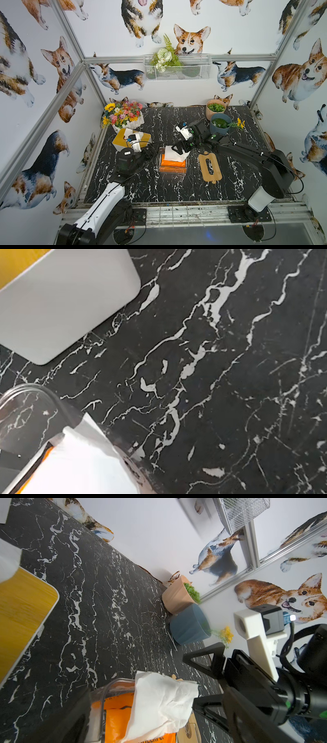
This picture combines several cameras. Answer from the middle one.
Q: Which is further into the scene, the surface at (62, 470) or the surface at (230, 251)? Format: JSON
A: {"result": "surface at (230, 251)"}
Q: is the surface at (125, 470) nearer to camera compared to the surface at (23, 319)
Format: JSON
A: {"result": true}
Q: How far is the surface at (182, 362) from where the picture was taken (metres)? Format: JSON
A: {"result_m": 0.276}
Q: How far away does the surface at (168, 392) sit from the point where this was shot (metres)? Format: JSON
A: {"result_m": 0.271}
